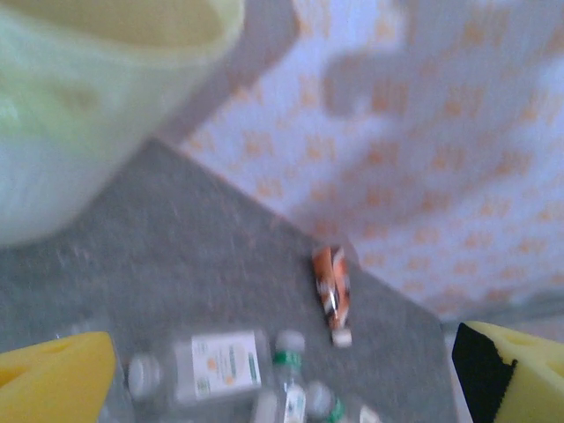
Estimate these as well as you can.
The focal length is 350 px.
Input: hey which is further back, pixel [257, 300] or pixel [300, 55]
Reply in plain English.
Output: Between pixel [257, 300] and pixel [300, 55], the object deeper in the scene is pixel [257, 300].
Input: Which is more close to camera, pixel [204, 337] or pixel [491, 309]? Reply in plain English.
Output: Comparing how far pixel [204, 337] and pixel [491, 309] are from the camera, the nearer is pixel [204, 337].
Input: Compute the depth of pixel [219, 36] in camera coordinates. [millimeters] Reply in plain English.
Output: The picture puts pixel [219, 36] at a depth of 248 mm.
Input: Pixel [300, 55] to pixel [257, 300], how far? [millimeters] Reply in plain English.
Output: The straight-line distance between pixel [300, 55] and pixel [257, 300] is 346 mm.
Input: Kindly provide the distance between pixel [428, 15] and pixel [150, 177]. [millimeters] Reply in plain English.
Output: Straight-line distance, pixel [428, 15] to pixel [150, 177]: 403 mm.
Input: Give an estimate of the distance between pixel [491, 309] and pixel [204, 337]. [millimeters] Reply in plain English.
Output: The straight-line distance between pixel [491, 309] and pixel [204, 337] is 733 mm.
